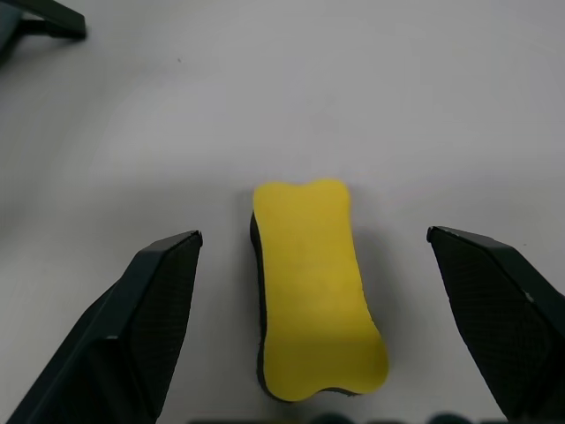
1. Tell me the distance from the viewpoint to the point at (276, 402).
approx. 11 cm
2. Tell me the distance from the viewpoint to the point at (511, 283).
approx. 7 cm
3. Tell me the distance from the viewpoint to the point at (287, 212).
approx. 12 cm
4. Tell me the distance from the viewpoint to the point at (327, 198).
approx. 12 cm
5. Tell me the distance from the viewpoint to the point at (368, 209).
approx. 14 cm
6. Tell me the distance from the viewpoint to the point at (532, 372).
approx. 6 cm
